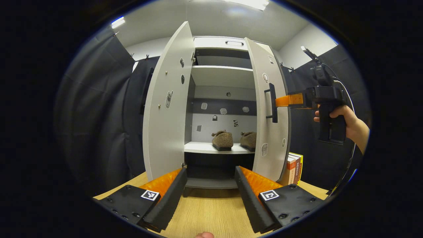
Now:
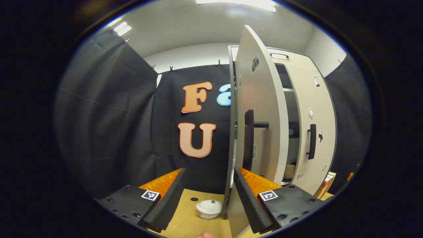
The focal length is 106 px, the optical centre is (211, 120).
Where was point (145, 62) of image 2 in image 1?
[126, 51]
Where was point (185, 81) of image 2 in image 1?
hidden
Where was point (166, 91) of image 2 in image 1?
[139, 75]
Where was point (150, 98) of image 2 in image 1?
[125, 82]
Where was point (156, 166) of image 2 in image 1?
[126, 145]
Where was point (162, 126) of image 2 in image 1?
[133, 107]
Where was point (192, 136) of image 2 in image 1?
hidden
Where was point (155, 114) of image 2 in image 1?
[128, 96]
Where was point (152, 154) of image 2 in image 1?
[122, 133]
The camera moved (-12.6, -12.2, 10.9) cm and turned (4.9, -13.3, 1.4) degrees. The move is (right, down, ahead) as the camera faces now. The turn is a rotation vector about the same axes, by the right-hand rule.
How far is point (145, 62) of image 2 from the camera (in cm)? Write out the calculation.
Same point in image 1: (126, 51)
Lens distortion: too large to triangulate
Depth ≈ 74.7 cm
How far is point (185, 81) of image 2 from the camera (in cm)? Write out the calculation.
Same point in image 1: hidden, so can't triangulate
Depth ≈ 107.3 cm
